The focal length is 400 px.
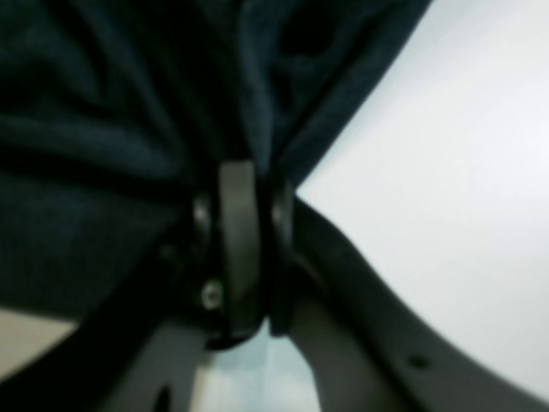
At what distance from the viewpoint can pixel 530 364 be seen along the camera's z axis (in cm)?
12.4

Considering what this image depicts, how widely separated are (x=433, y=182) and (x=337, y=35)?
0.049 metres

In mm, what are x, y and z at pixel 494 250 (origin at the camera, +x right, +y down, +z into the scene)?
(64, 13, 121)

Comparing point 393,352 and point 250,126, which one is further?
point 250,126

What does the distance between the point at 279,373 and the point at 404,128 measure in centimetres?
8.0

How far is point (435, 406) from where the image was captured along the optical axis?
0.049 meters

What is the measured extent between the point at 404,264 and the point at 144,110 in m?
0.088

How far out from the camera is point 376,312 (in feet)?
0.218

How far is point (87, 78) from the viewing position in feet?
0.384

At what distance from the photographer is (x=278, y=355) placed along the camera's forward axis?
118mm

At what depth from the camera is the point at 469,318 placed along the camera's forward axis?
4.79 inches

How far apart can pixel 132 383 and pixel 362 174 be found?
0.274 feet

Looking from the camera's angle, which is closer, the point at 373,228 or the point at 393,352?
the point at 393,352

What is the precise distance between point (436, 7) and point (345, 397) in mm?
105

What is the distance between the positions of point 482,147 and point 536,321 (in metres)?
0.055

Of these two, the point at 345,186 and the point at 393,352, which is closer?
the point at 393,352

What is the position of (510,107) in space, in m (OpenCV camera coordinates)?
(0.067, -0.028, 0.119)

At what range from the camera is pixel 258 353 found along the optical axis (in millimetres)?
118

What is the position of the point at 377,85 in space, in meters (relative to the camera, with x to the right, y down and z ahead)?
(0.028, -0.033, 0.115)

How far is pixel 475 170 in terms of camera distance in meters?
0.119

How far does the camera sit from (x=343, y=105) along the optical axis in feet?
0.373
